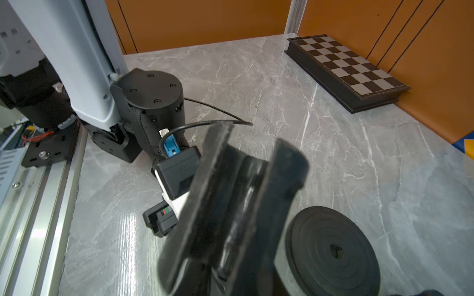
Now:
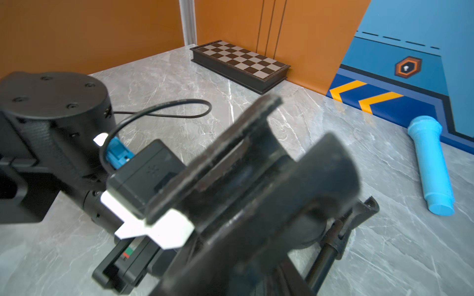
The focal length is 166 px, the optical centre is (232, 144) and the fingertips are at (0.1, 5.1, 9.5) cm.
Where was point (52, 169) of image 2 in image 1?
[138, 139]
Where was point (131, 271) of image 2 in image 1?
[163, 224]
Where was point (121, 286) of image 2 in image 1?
[156, 230]
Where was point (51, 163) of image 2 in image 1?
[138, 135]
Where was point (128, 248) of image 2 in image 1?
[167, 208]
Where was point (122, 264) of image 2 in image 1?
[160, 217]
